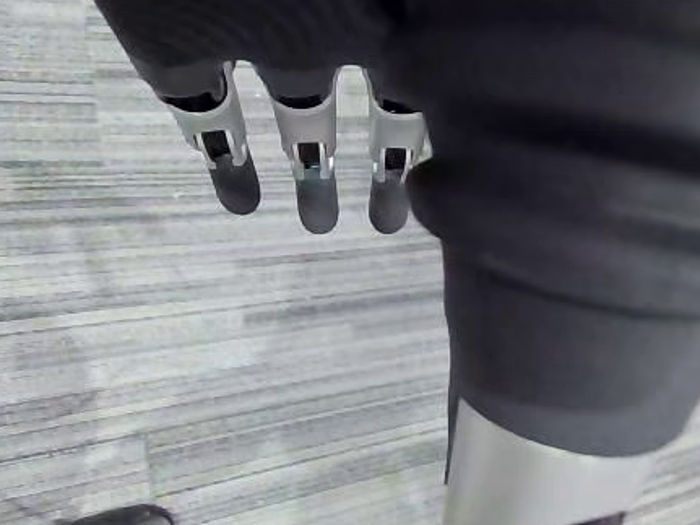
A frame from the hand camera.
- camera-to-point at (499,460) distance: 6 centimeters
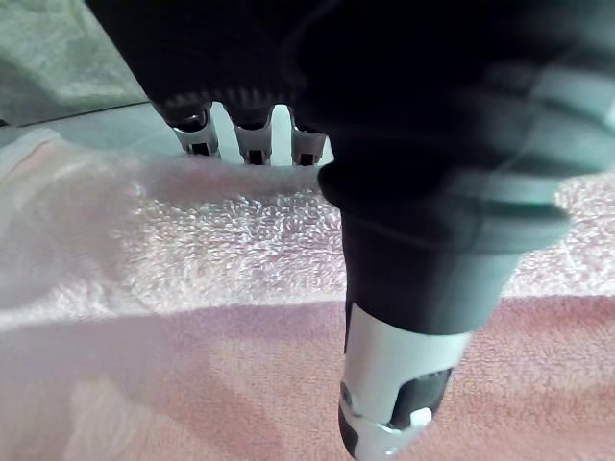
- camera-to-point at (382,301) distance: 7 centimeters
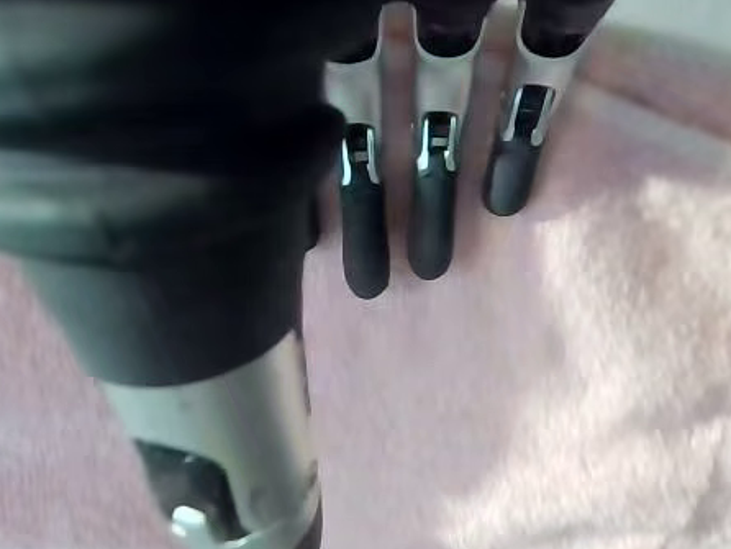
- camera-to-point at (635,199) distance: 15 centimeters
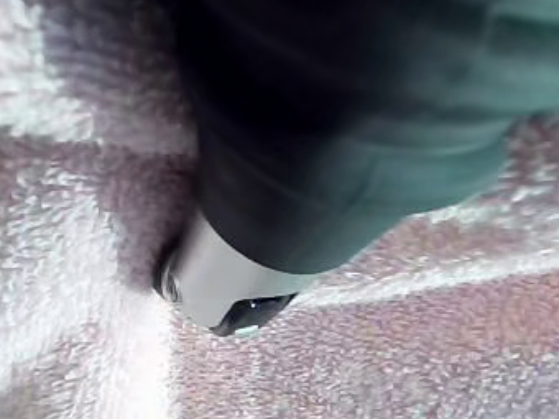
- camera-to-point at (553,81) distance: 7 centimeters
